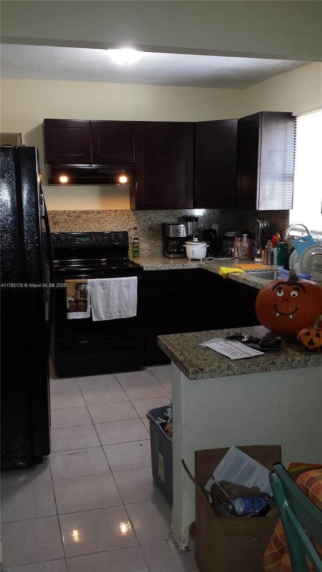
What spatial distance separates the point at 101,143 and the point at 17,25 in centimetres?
200

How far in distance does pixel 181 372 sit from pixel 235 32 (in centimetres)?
179

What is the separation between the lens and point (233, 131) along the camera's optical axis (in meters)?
4.43

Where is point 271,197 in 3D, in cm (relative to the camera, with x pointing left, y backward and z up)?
(-94, -417, 75)

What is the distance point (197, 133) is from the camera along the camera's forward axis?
4496mm

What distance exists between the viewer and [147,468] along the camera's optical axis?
9.03 ft

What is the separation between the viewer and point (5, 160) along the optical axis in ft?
8.43

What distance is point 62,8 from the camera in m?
2.36

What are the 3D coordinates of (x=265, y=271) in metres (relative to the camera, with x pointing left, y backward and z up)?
(-0.85, -3.97, 0.12)

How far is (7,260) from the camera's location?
2607 mm

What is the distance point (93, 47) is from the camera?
2490 mm

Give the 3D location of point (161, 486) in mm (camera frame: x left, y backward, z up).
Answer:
(-4, -2508, -1023)

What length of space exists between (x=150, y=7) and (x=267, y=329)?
1.68 meters

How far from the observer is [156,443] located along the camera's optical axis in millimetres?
2479

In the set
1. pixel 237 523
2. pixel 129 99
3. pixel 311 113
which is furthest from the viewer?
pixel 129 99

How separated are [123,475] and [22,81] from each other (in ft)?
11.3

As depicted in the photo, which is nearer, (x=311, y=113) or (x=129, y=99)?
(x=311, y=113)

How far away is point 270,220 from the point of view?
14.9 feet

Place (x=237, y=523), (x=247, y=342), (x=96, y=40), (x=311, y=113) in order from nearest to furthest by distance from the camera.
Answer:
1. (x=237, y=523)
2. (x=247, y=342)
3. (x=96, y=40)
4. (x=311, y=113)

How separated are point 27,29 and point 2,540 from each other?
92.5 inches

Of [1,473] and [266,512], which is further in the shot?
[1,473]

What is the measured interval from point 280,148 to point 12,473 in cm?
318
